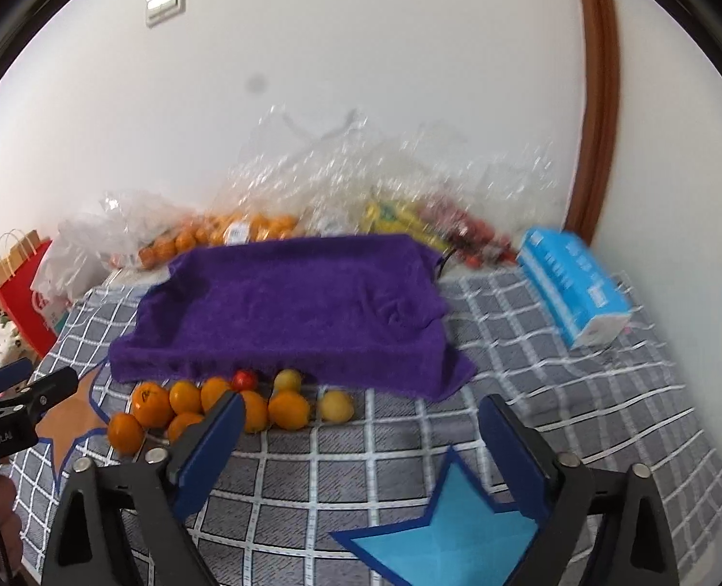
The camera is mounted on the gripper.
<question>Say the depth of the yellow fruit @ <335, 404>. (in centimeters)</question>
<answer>About 22.0cm</answer>
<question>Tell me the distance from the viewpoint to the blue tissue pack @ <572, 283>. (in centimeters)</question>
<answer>About 26.2cm</answer>
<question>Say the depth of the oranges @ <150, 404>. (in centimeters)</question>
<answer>About 19.7cm</answer>
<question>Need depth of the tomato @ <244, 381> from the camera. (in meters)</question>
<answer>About 0.235m</answer>
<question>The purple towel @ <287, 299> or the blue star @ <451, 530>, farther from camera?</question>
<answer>The purple towel</answer>
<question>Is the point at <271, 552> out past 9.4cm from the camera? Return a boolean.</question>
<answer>True</answer>
